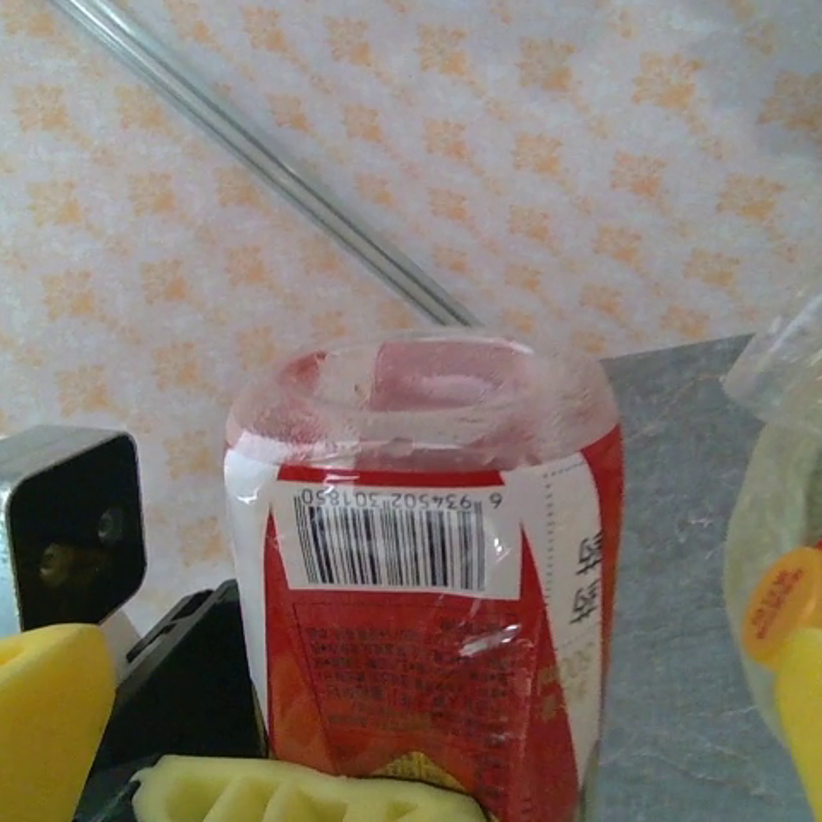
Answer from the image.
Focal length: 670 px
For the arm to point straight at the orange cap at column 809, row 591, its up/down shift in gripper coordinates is 2.9 centimetres down.
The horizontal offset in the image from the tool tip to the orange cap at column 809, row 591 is 8.1 centimetres to the right.
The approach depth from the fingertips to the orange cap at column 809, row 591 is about 4.6 centimetres.
